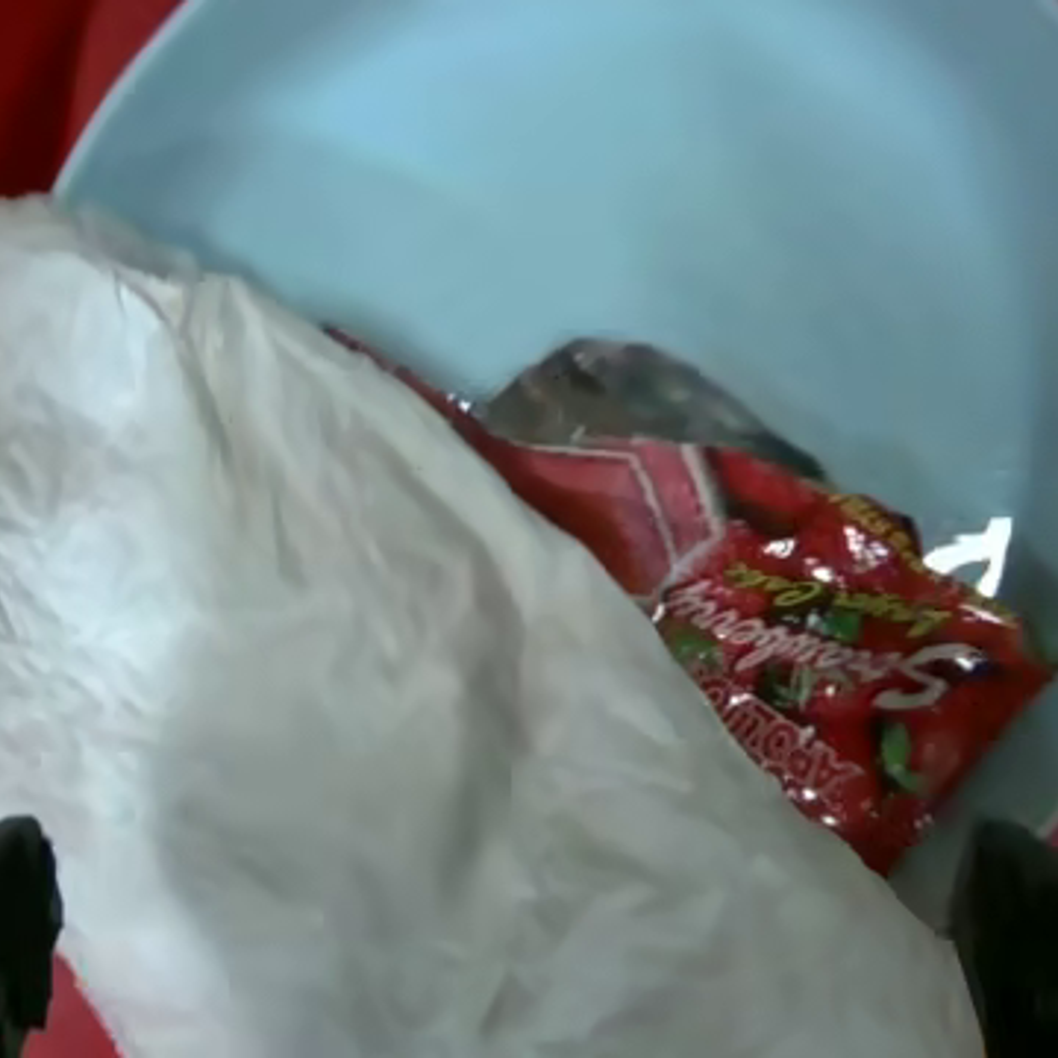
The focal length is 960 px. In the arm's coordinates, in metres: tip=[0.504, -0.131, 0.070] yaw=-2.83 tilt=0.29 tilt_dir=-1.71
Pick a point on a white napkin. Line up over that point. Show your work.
White napkin: pixel (174, 589)
Going straight down, the gripper lands at: (473, 731)
Offset right in the image ≈ -0.040 m
Offset up in the image ≈ 0.018 m
Image right, in the arm's axes = (cos(yaw), sin(yaw)) = (cos(-2.83), sin(-2.83)) = (-0.952, -0.307)
Image up, in the arm's axes = (-sin(yaw), cos(yaw)) = (0.307, -0.952)
Move = offset right × image right + offset up × image up = -0.040 × (-0.952, -0.307) + 0.018 × (0.307, -0.952) = (0.044, -0.005) m
New position = tip + move = (0.504, -0.131) + (0.044, -0.005) = (0.548, -0.136) m
Distance to move = √(0.044² + (-0.005)²) = 0.044 m
Already lined up (within 0.02 m)? 0.044 ≥ 0.02, so no
